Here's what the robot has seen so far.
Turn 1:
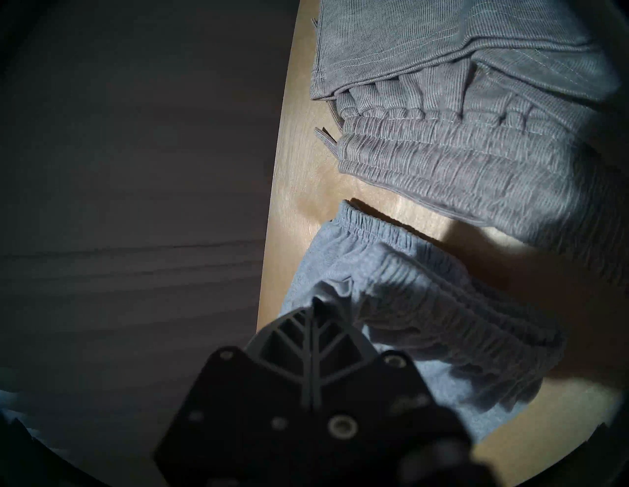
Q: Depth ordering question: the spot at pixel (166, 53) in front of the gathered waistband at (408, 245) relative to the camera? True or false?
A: False
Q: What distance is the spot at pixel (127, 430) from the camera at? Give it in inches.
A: Approximately 44.1 inches
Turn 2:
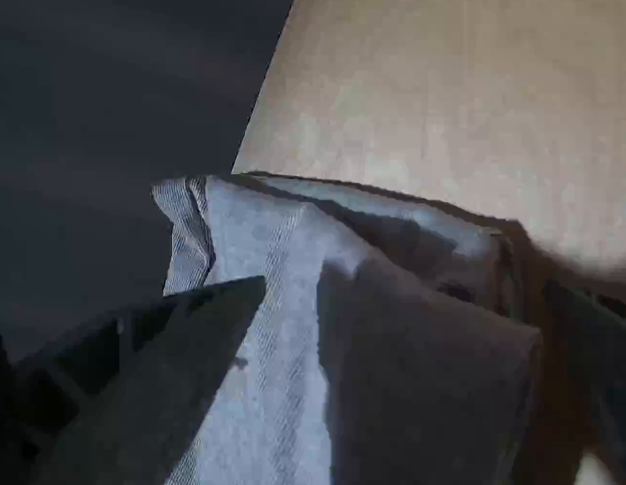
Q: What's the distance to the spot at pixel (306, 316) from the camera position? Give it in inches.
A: Approximately 5.6 inches
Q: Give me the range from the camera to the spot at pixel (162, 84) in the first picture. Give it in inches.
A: Approximately 23.3 inches
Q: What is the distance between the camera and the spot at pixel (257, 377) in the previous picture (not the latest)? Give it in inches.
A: Approximately 2.6 inches
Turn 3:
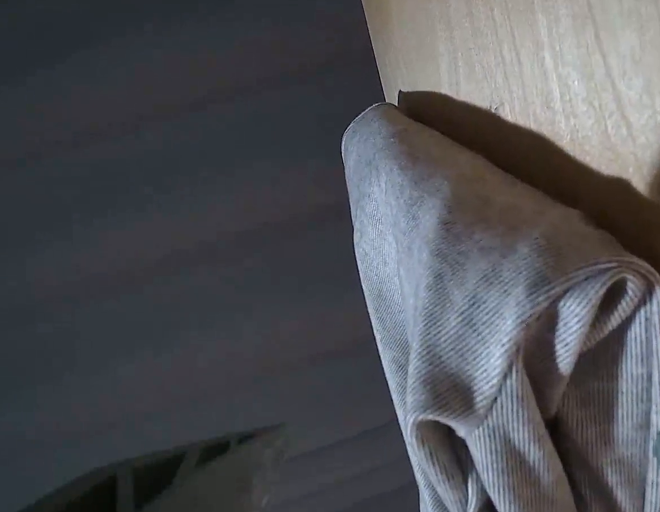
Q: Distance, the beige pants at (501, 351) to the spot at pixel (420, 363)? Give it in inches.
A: Approximately 1.0 inches
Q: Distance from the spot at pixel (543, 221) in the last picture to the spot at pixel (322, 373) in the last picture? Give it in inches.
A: Approximately 36.9 inches
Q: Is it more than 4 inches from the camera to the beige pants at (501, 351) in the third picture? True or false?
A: True
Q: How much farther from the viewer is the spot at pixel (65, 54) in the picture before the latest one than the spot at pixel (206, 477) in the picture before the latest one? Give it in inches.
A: Approximately 16.9 inches
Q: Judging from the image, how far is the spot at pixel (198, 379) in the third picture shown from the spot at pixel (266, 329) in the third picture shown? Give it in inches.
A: Approximately 5.9 inches
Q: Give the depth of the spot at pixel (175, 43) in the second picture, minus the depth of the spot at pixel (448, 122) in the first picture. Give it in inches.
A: 23.8 inches
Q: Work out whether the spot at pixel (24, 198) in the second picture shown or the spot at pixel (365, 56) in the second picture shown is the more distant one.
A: The spot at pixel (24, 198) in the second picture shown
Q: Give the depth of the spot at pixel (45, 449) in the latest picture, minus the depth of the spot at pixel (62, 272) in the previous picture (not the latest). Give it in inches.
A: 9.0 inches
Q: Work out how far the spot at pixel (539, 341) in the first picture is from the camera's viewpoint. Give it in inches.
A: Approximately 3.5 inches
